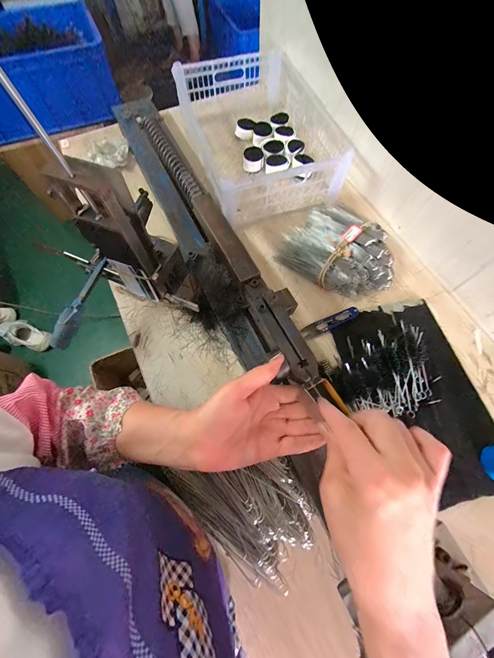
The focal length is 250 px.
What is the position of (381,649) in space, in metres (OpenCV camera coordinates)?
(0.076, 0.182, 0.141)

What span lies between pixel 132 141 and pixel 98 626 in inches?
29.67

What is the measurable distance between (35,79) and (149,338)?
980 mm

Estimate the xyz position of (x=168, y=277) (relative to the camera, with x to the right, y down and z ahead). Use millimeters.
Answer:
(-119, -78, 377)

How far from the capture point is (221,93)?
613 mm

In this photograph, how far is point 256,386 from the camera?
0.794 ft

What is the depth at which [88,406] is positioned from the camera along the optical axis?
10.40 inches

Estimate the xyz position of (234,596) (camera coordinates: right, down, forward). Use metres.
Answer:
(-0.016, 0.355, 0.329)

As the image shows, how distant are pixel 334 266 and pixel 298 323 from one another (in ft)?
0.43

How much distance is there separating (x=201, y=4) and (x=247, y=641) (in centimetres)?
225.4

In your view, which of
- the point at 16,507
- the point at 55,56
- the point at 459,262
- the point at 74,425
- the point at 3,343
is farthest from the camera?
the point at 3,343

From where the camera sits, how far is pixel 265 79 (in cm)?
61.8

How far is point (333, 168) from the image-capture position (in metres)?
0.48

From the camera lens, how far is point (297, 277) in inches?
19.88

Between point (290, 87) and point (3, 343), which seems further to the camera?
point (3, 343)

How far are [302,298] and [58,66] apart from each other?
1.08 metres

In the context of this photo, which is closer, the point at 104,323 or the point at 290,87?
the point at 290,87

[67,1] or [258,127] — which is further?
[67,1]

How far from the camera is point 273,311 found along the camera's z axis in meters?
0.30

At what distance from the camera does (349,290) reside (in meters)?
0.47

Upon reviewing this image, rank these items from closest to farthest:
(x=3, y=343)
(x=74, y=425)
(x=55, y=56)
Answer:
(x=74, y=425), (x=55, y=56), (x=3, y=343)

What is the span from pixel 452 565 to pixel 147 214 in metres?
0.65

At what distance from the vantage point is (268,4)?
0.55m
